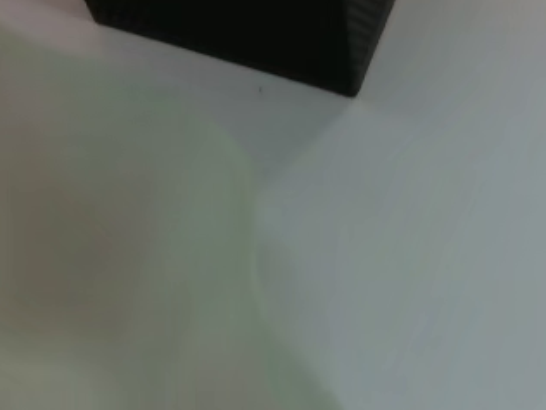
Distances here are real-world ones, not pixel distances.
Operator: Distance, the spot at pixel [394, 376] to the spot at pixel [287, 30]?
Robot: Roughly 3 in
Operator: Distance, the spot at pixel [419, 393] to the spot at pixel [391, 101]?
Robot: Roughly 3 in
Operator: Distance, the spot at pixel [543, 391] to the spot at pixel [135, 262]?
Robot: Roughly 4 in
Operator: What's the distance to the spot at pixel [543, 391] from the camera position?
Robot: Roughly 9 in
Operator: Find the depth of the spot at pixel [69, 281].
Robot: Roughly 9 in
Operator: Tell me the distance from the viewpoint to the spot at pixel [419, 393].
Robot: Roughly 9 in
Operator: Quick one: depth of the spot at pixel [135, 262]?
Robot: Roughly 9 in
